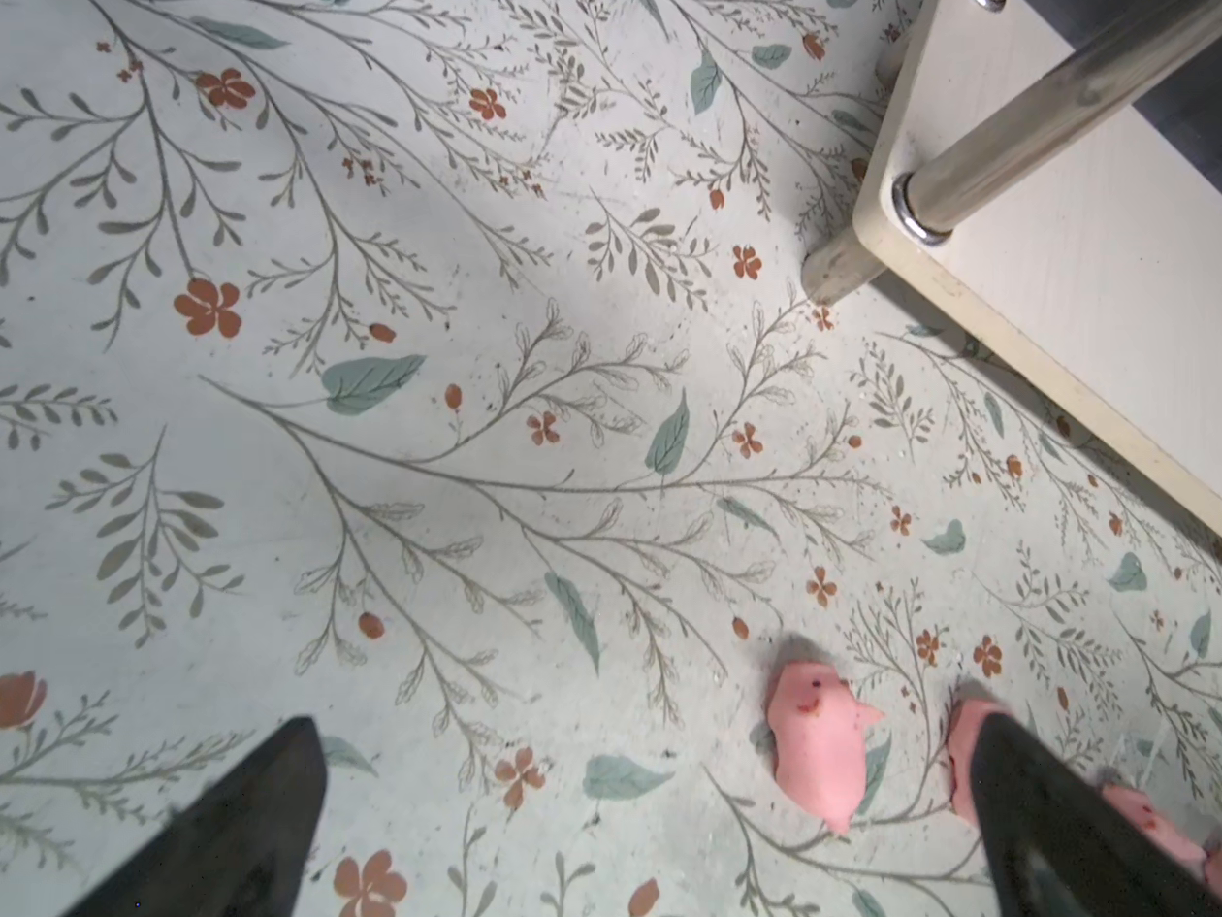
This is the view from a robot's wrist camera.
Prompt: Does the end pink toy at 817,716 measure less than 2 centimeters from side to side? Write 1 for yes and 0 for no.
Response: 0

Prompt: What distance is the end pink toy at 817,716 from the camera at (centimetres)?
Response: about 22.0 centimeters

